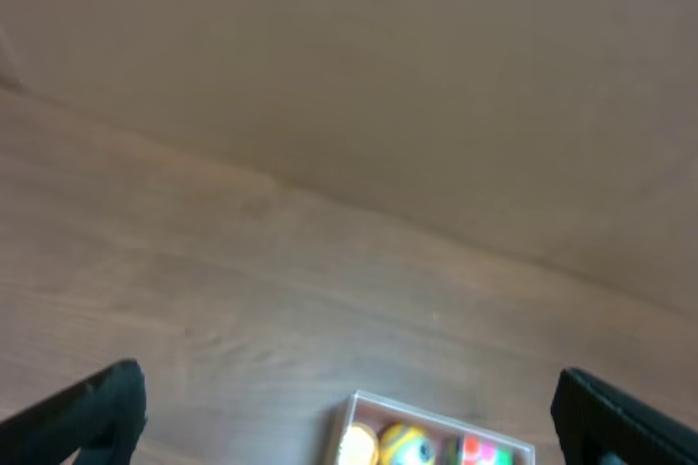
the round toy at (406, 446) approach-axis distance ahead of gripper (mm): 217
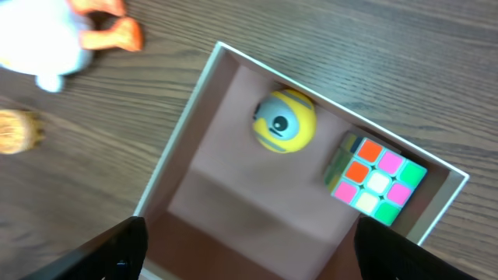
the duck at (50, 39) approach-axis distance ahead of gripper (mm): 169
